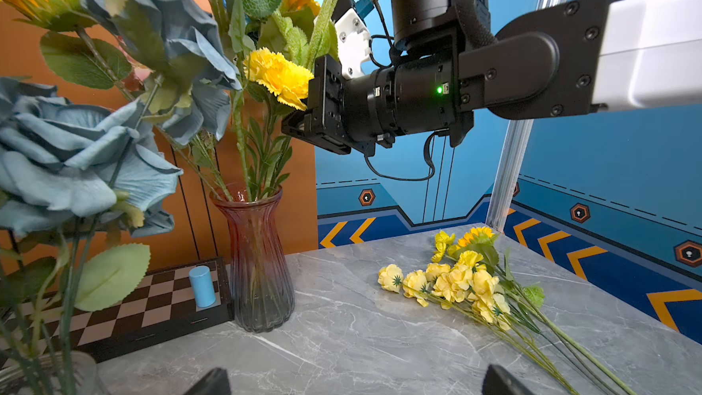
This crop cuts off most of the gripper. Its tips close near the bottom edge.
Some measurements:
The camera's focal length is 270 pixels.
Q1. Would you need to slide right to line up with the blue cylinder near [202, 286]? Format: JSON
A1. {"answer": false}

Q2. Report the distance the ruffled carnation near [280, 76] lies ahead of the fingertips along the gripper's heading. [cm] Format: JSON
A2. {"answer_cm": 21.9}

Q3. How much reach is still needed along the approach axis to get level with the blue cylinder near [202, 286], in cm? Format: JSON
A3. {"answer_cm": 27.7}

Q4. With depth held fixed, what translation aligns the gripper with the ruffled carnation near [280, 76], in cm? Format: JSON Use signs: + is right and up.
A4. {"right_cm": -7.2, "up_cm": 9.5}

